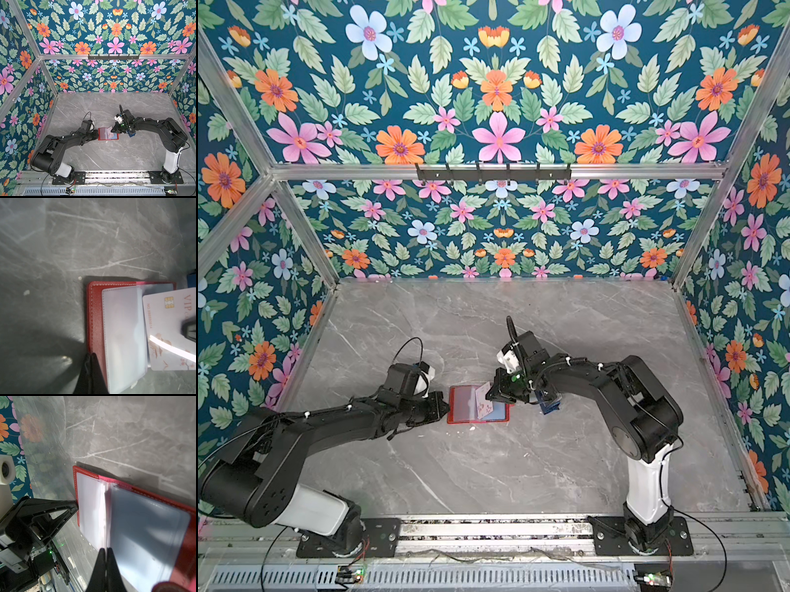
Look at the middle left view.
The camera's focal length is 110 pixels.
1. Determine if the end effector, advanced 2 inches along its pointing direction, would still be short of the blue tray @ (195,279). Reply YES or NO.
YES
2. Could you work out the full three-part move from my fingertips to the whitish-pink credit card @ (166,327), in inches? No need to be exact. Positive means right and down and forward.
+3, +0, +1
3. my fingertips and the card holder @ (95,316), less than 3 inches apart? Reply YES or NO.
YES
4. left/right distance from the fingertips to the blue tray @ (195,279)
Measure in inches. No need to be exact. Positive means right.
+7
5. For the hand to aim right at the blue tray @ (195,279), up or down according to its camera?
up
